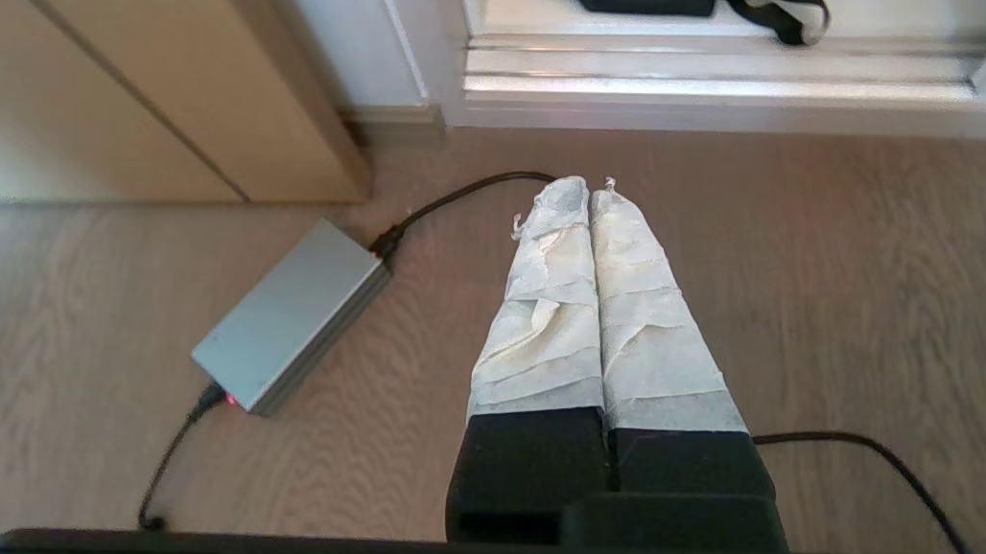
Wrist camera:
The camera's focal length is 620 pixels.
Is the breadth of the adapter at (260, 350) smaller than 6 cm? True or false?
False.
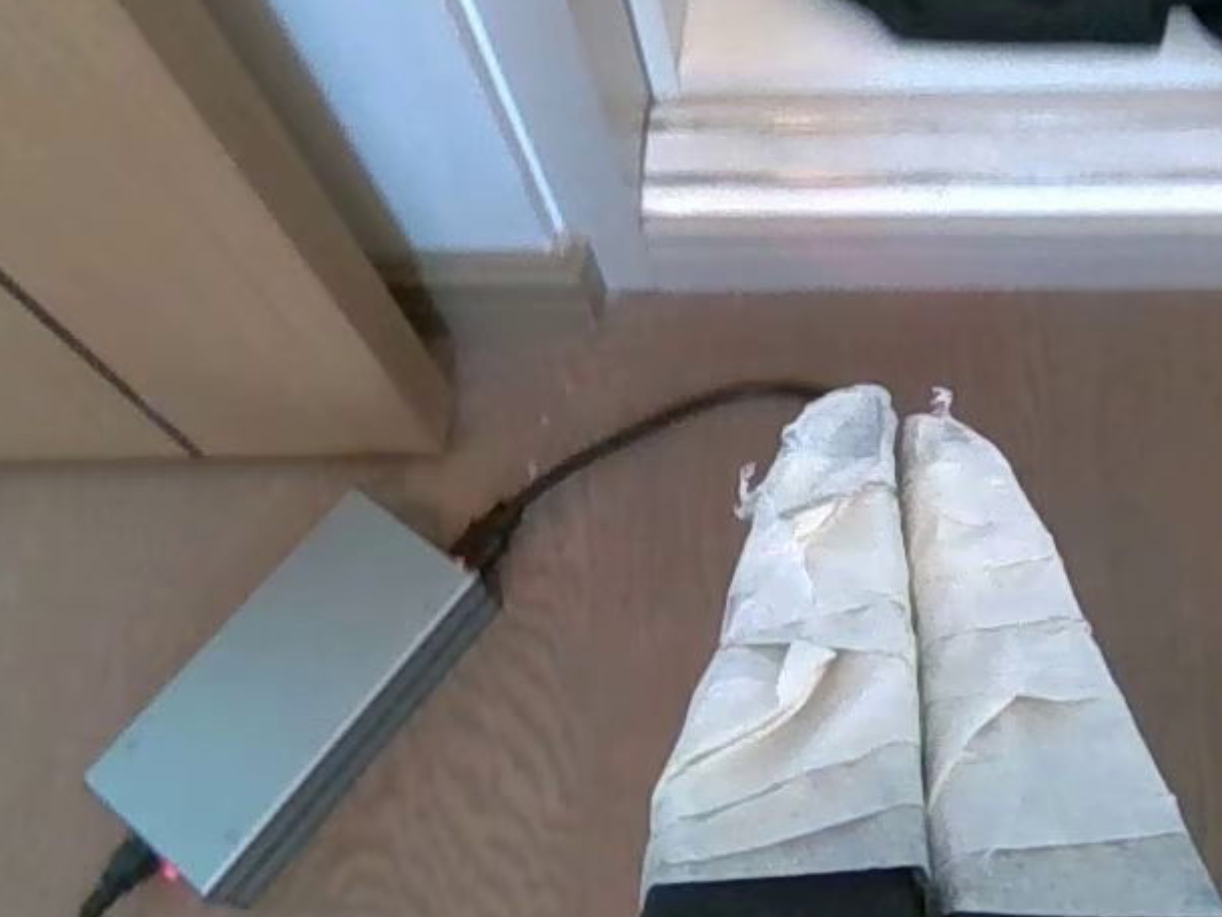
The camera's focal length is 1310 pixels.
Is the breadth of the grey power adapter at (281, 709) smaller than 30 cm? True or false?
True.
